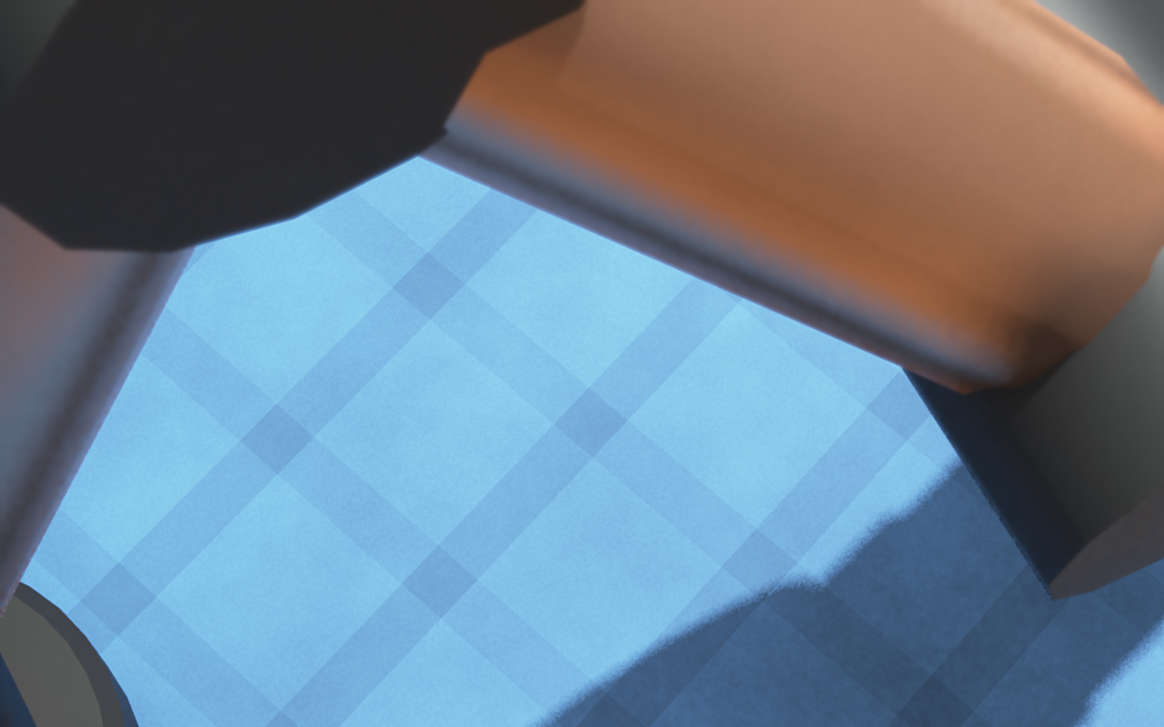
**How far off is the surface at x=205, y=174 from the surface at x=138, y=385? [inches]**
The actual distance between the surface at x=138, y=385 and the surface at x=205, y=174 is close to 13.1 inches.

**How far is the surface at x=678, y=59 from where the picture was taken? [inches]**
Looking through the camera, the surface at x=678, y=59 is about 12.3 inches away.

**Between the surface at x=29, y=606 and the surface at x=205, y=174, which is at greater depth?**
Of the surface at x=29, y=606 and the surface at x=205, y=174, the one with the larger depth is the surface at x=29, y=606.

